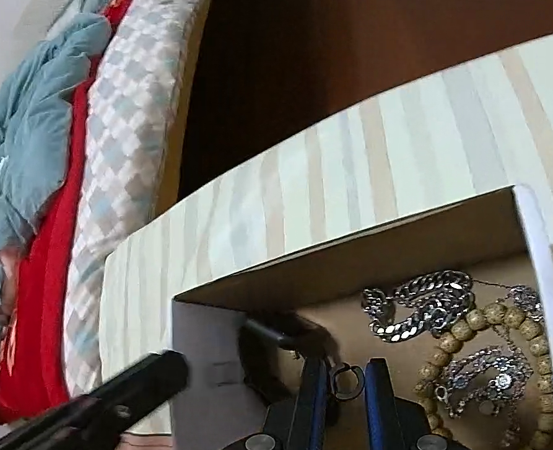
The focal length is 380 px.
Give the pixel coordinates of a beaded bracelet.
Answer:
(530, 341)

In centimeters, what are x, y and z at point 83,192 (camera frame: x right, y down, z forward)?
(-30.0, -5.7, 53.6)

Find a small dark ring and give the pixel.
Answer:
[345, 383]

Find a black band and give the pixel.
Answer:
(279, 332)

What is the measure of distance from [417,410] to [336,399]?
0.369 feet

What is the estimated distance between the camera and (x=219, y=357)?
0.684 ft

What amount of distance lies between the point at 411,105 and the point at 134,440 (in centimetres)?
35.8

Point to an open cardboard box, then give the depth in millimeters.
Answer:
(205, 341), 206 millimeters

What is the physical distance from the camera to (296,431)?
0.261 feet

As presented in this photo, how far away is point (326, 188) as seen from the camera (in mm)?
242

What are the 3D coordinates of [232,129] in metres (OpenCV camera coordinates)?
(-0.141, -0.295, 1.155)

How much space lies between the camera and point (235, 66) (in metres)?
1.29

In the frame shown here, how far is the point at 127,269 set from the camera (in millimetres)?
409

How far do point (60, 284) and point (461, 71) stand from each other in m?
0.51

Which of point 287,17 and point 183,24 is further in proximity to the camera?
point 287,17

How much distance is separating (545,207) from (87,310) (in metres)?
0.47

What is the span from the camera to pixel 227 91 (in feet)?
4.14

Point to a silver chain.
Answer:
[425,307]

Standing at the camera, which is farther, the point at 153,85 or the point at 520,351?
the point at 153,85

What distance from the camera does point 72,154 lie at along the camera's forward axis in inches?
22.92

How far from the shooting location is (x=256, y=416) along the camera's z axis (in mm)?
211

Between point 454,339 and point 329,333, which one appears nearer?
point 454,339
